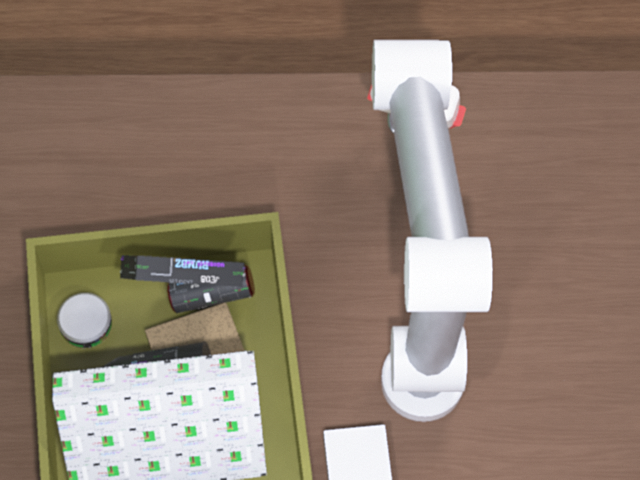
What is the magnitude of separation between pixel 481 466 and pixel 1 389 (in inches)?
30.34

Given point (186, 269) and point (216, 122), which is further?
point (216, 122)

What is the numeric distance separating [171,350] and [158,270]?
14.9 centimetres

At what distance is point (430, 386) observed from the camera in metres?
2.55

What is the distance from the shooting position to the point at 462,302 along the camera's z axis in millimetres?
2237

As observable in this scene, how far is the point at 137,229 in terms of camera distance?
8.686 feet

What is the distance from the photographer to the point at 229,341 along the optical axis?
2.66 m

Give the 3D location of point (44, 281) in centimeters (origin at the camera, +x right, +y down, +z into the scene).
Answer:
(-44.9, 6.8, 272.8)

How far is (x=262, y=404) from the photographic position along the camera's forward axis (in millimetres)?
2659

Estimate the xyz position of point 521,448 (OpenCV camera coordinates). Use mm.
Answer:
(318, 329, 2642)

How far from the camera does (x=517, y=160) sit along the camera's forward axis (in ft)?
9.33

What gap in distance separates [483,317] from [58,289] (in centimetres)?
69.5

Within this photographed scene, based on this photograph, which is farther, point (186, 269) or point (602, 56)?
point (602, 56)

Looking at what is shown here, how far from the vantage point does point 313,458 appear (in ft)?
8.62

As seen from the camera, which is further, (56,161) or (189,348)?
(56,161)

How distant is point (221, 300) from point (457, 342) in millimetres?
418

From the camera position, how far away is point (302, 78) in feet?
9.51
